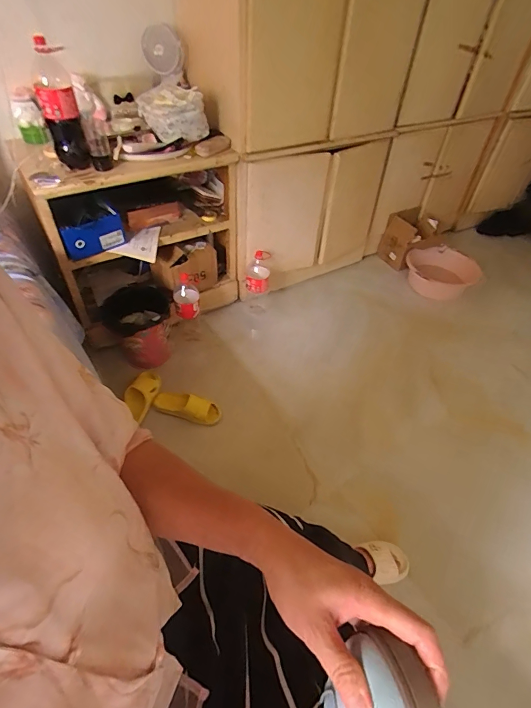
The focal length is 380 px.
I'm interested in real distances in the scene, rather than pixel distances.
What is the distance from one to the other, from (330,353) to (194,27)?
132.8 cm

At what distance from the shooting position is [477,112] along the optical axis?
1.841m

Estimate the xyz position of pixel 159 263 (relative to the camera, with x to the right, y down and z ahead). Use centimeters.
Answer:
(-41.3, -35.5, 148.3)

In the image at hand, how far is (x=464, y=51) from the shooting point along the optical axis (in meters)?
1.514

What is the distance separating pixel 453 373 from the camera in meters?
1.749

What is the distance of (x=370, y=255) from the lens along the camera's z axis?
2.168 meters

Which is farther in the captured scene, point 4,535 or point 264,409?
point 264,409

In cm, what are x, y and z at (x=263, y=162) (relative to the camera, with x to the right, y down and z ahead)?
(-0.9, -71.3, 141.5)

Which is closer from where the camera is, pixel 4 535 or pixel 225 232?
pixel 4 535

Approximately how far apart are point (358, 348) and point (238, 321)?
0.598 meters

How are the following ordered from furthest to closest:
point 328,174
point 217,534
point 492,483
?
point 328,174 → point 492,483 → point 217,534

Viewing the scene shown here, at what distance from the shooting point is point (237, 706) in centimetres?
41.8

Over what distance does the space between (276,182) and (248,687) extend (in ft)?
4.887

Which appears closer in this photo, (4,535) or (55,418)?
(4,535)

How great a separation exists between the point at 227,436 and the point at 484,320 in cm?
135.8

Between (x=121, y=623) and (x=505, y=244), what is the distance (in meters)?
2.611

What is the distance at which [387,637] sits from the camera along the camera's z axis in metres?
0.284

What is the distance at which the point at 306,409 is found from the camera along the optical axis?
62.31 inches

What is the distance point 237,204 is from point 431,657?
58.67 inches

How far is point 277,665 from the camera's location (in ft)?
1.508

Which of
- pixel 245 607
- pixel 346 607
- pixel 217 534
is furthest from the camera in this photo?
pixel 245 607

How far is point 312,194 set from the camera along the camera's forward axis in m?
1.573

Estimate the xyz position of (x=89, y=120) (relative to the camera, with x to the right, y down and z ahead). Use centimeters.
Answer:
(-55.5, -73.8, 119.9)
